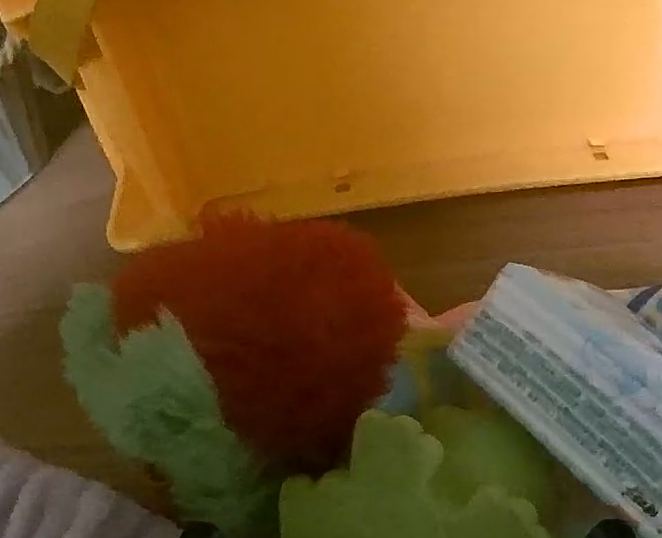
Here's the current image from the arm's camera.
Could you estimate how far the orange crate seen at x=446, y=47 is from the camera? 18.9 centimetres
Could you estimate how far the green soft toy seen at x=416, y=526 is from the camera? 10.2 centimetres
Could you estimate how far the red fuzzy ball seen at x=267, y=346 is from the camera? 11.7 centimetres
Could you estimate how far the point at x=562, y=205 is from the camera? 21.1 centimetres
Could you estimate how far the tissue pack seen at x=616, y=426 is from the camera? 9.5 centimetres
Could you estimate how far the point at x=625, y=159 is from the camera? 20.3 centimetres
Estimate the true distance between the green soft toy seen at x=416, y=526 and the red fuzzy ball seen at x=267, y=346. 4.4 centimetres
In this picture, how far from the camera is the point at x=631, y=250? 18.8 centimetres
